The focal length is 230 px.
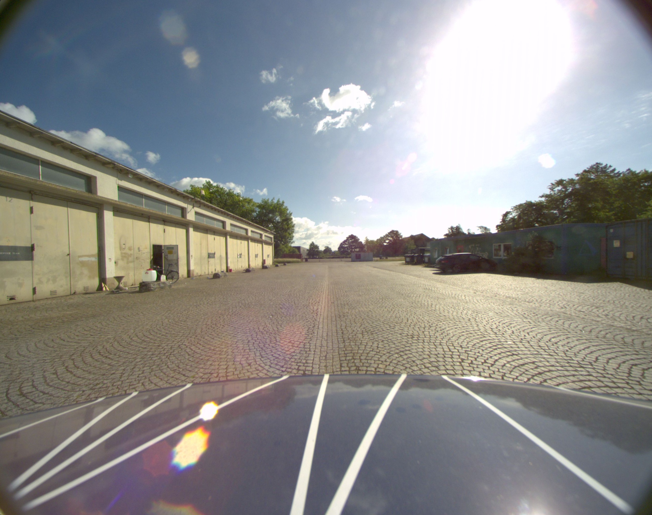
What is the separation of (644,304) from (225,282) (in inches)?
690

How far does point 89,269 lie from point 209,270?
9.24m

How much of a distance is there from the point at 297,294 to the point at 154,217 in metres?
9.51

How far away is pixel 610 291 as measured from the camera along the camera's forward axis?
9.16 meters

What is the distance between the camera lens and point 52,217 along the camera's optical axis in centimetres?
809

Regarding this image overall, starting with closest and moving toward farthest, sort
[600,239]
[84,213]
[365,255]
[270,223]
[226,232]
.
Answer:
[84,213]
[600,239]
[226,232]
[270,223]
[365,255]

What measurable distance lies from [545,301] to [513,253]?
1065 cm

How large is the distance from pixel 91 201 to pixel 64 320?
555 centimetres

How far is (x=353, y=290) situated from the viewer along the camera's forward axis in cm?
1123

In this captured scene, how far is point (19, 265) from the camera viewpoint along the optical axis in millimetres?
7204

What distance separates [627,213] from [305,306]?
73.5m

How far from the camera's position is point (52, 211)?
810 centimetres

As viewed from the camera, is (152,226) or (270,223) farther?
(270,223)

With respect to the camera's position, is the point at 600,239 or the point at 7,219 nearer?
the point at 7,219

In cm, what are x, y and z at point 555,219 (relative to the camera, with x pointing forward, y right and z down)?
(3521, 3506, -618)

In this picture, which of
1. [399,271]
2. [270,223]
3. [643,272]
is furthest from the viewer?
[270,223]

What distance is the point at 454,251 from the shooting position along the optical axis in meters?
24.0

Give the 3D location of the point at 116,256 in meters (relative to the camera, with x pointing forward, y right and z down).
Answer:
(10.43, -9.62, -0.18)

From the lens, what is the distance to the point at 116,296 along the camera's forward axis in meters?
9.26

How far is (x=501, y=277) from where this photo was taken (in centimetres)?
1522

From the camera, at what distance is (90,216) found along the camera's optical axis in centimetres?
939

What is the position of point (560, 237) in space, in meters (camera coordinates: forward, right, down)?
(13.55, 13.80, -1.32)

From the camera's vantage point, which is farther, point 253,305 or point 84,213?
point 84,213
